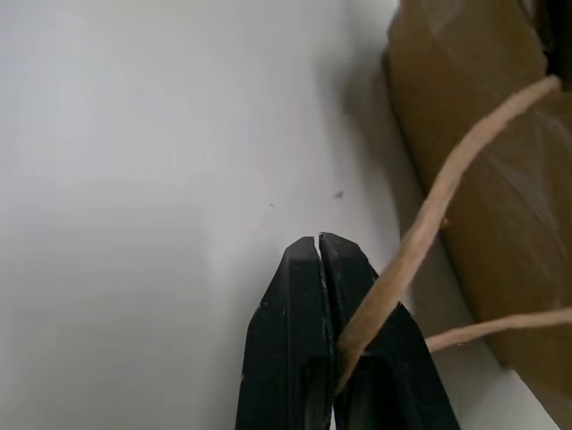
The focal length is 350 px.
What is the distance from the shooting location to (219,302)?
0.11 metres

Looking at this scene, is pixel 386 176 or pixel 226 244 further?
pixel 386 176

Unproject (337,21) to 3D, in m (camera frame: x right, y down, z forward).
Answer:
(0.027, -0.101, 0.183)

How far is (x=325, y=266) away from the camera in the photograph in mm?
79

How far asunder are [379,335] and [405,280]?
0.041 feet

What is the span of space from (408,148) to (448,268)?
0.07 meters

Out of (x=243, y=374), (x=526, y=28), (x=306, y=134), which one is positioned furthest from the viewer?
(x=306, y=134)

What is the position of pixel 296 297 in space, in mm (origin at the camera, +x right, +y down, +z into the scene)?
(2, 16, 68)

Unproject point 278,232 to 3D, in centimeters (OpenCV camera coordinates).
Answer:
(-0.3, 0.6, 12.8)

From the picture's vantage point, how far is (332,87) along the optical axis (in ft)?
0.55

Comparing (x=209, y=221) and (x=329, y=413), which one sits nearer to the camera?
(x=329, y=413)

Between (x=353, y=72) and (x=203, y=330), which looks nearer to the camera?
(x=203, y=330)

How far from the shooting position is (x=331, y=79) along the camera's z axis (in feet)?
0.56

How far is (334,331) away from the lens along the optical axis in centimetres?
6.4

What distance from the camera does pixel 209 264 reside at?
0.11 meters

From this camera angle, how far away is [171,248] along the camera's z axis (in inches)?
4.21

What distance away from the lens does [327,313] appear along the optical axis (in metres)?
0.07

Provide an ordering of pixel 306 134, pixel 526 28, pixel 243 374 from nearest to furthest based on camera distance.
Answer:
pixel 243 374, pixel 526 28, pixel 306 134

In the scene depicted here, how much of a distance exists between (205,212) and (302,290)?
0.184 ft

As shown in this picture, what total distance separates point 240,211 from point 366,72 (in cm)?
11.5

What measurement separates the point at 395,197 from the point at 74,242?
0.14 metres

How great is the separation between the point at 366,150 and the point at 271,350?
129mm

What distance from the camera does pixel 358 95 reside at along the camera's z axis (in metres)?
0.18
